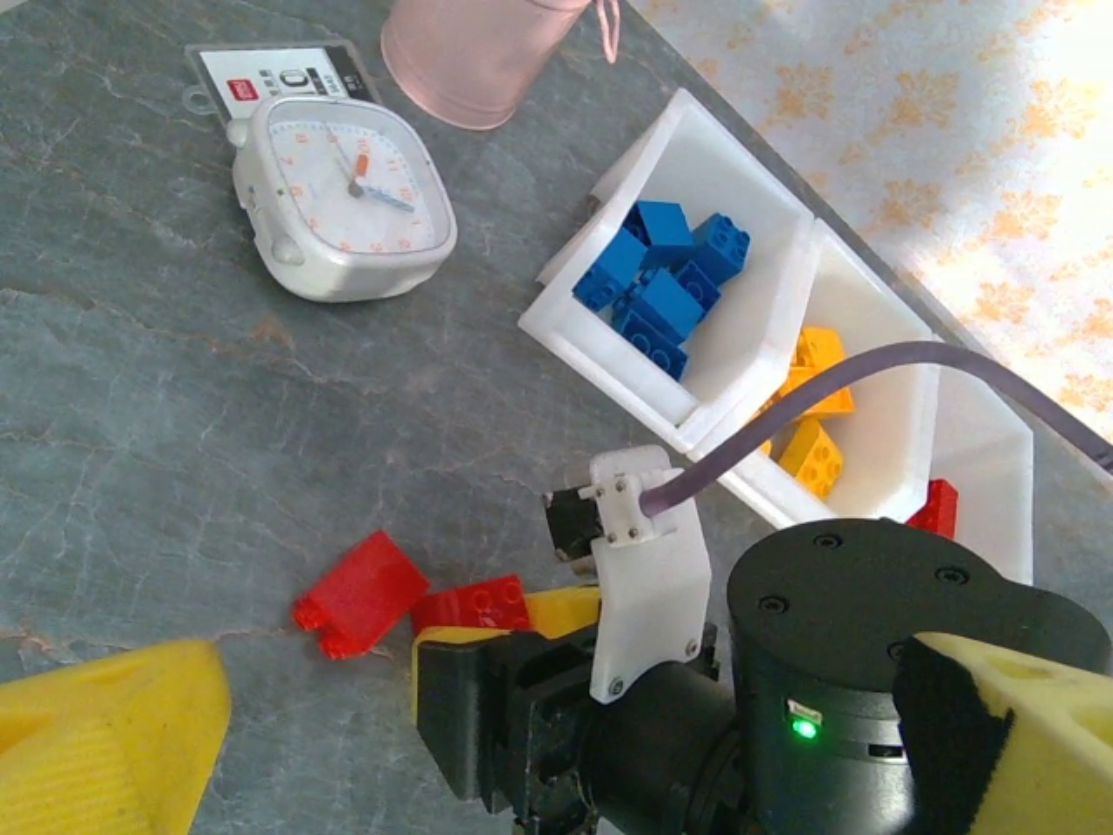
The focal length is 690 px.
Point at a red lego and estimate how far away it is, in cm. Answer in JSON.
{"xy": [369, 592], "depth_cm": 26.8}
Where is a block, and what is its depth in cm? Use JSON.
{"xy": [813, 460], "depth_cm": 42.8}
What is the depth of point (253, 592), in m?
0.275
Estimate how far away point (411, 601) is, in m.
0.275
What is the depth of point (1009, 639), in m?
0.129
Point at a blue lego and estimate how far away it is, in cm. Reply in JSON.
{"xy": [720, 242], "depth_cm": 43.8}
